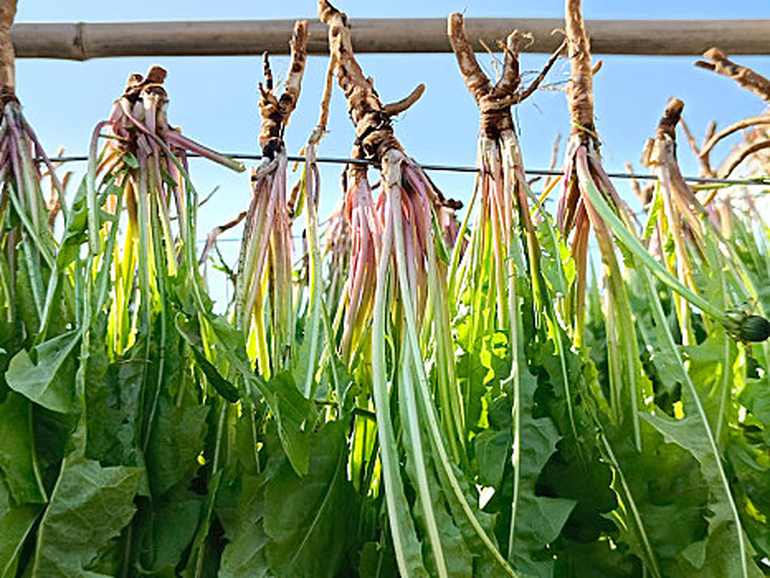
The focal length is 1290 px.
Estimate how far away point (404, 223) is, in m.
0.577
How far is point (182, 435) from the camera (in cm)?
53.5
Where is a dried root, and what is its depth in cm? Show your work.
Location: (288, 98)
Opposite edges: (265, 154), (304, 20)
Span in the image = sqrt((304 - 265)**2 + (154 - 20)**2) = 140 px
Physical span ~ 6.5 cm
Distance from the camera = focal length * physical span / span in the image = 1290 * 6.5 / 140 = 59.9 cm
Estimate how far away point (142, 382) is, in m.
0.544
